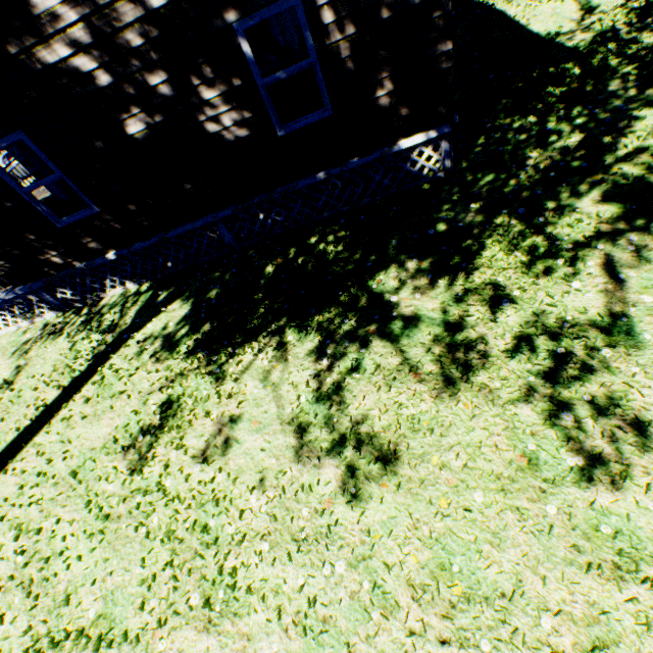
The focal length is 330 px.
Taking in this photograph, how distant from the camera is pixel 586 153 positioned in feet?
19.6

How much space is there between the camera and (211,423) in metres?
5.07

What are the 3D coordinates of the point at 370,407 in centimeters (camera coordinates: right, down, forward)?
(59, 107, 432)

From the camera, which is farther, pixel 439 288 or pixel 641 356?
pixel 439 288

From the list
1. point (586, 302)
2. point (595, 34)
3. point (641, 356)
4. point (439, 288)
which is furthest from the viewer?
point (595, 34)

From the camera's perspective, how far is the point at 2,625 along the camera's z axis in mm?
4195

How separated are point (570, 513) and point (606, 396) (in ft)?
4.47

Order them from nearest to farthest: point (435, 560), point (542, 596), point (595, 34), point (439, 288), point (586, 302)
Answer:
point (542, 596) → point (435, 560) → point (586, 302) → point (439, 288) → point (595, 34)

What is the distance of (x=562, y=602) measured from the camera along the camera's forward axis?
9.20 ft

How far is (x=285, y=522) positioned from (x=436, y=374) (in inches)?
104

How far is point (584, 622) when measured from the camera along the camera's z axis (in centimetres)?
270

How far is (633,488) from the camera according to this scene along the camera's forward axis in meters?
3.09

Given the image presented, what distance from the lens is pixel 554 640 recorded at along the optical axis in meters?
2.70

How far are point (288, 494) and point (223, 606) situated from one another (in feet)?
4.20

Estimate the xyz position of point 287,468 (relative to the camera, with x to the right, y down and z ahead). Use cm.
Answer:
(-51, 186, 427)

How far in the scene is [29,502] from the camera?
5297mm

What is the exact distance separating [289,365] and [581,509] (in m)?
3.88

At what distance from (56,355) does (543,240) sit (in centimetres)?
1017

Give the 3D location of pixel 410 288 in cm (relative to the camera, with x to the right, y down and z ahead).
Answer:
(139, -63, 541)

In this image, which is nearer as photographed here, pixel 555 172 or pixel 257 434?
pixel 257 434

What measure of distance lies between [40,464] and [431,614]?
21.5ft

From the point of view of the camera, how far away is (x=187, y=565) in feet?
13.0
